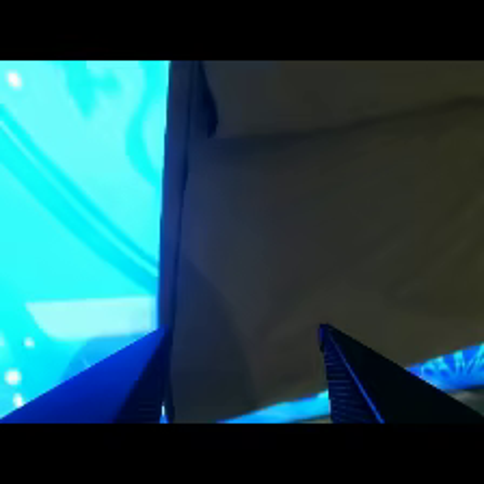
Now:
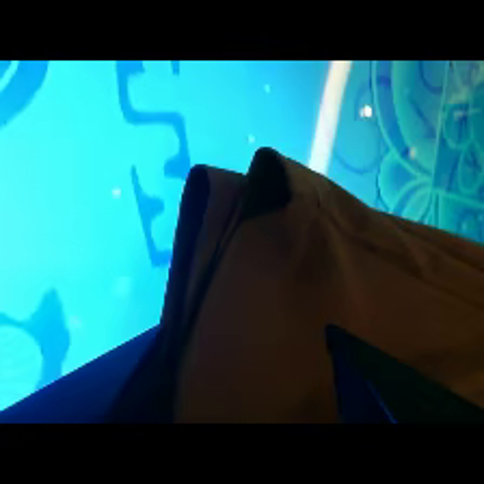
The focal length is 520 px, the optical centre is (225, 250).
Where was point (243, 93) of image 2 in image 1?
out of view
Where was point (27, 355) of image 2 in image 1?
out of view
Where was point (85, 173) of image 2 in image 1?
out of view
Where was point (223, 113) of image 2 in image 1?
out of view
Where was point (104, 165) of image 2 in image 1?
out of view
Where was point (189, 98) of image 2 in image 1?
out of view
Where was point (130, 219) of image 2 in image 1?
out of view
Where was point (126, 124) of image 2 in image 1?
out of view
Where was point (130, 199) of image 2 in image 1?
out of view
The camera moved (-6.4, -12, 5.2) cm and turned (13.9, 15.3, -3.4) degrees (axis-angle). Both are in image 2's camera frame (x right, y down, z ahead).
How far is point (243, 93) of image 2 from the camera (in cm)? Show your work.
Match in image 1: out of view, so can't triangulate
Estimated depth ≈ 24.1 cm
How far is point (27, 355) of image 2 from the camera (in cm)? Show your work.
Match in image 1: out of view, so can't triangulate
Estimated depth ≈ 18.7 cm
